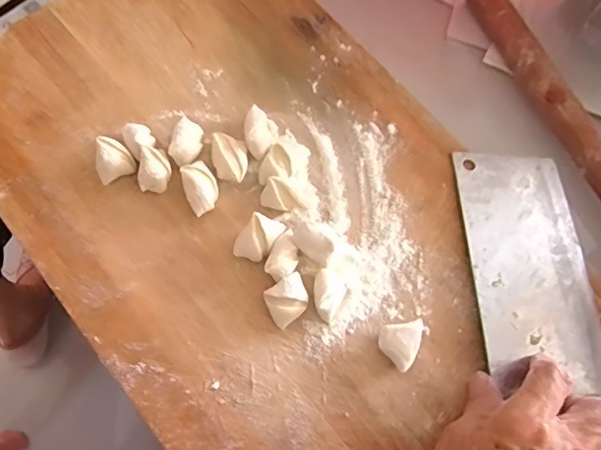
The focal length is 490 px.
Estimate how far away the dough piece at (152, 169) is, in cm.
35.1
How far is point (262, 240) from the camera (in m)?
0.327
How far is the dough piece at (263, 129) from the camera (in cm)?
36.3
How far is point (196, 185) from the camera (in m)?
0.340
